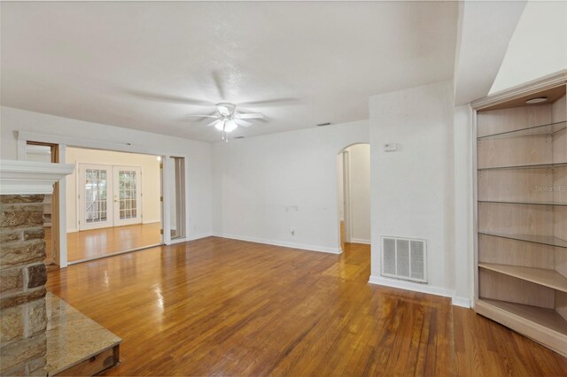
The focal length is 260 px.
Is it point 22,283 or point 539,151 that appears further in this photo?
point 539,151

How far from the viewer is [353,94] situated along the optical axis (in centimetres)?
341

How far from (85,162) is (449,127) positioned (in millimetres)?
9299

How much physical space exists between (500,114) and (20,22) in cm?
425

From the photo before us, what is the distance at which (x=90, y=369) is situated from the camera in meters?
1.86

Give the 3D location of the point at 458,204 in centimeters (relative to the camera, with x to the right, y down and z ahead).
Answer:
(195, 18, 285)

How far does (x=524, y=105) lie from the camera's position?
8.14 ft

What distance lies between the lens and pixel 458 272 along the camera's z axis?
2.85 metres

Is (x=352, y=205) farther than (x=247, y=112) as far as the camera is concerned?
Yes

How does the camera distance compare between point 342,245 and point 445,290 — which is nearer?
point 445,290

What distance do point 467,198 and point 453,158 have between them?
1.65ft

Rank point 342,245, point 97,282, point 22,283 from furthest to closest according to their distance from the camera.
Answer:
point 342,245 → point 97,282 → point 22,283

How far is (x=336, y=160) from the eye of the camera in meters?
5.05

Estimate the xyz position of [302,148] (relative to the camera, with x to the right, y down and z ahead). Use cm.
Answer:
(41, -86, 544)

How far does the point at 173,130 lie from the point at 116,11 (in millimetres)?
3767

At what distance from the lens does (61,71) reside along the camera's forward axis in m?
2.67

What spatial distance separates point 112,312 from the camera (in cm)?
274

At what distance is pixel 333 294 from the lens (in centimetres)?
317

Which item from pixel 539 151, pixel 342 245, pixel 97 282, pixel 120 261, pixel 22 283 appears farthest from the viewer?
pixel 342 245

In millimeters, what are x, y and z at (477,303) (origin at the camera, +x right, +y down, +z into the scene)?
(1987, 1178, 2625)

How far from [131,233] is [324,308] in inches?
262

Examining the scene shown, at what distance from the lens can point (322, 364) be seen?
1934 mm

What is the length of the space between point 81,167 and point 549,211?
33.2ft
